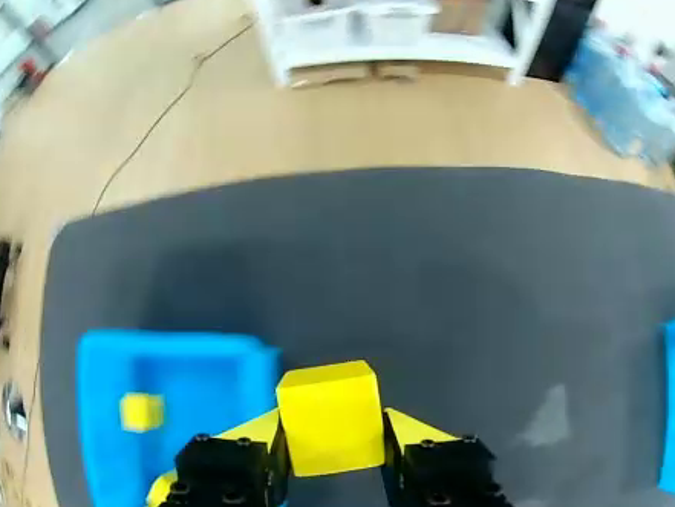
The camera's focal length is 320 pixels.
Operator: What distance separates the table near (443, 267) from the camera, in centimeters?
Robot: The z-distance from the camera to the table near (443, 267) is 27.7cm.
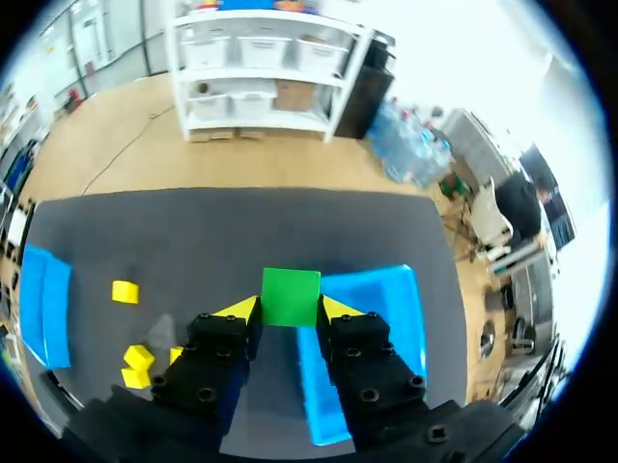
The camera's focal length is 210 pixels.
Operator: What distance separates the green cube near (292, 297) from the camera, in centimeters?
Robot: The z-distance from the camera to the green cube near (292, 297) is 12.0cm.
